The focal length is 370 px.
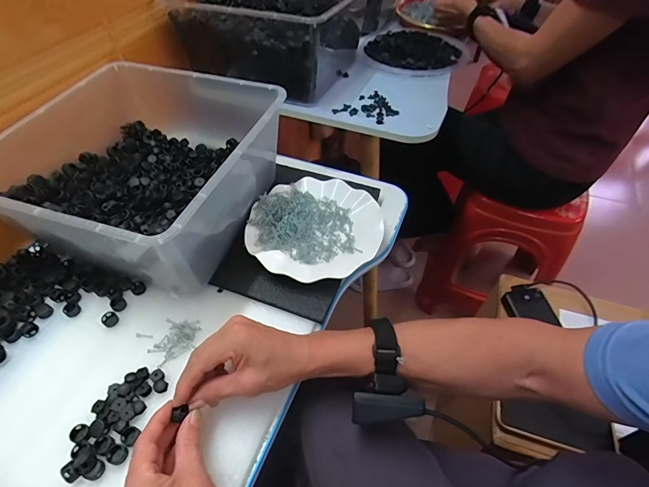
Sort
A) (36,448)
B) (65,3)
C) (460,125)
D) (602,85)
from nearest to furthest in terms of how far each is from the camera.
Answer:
(36,448) < (65,3) < (602,85) < (460,125)

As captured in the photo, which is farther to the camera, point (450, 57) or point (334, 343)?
point (450, 57)

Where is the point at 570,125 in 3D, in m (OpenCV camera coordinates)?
(0.466, -0.223, 0.698)

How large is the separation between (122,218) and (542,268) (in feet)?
2.996

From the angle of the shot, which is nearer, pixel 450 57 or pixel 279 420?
pixel 279 420

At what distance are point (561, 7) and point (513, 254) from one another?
844 millimetres

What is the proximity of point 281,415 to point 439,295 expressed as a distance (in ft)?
2.645

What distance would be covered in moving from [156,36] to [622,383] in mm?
775

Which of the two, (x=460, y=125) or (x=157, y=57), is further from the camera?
(x=460, y=125)

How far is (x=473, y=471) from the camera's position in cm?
43.3

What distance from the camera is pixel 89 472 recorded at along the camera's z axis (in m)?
0.339

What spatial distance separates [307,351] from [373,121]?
0.412 meters

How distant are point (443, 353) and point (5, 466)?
0.441 metres

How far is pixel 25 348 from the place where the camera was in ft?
1.402

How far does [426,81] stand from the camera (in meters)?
0.746

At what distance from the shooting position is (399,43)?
82.8 cm

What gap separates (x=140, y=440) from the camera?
0.313 m

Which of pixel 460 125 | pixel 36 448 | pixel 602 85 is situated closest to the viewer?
pixel 36 448

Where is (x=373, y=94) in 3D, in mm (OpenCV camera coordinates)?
(91, -277, 688)

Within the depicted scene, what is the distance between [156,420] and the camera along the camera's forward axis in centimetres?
33.0

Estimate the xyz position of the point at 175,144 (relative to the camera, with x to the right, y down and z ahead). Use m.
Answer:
(-0.254, -0.169, 0.628)

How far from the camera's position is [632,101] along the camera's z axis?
2.104 ft

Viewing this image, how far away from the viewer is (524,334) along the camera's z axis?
364mm
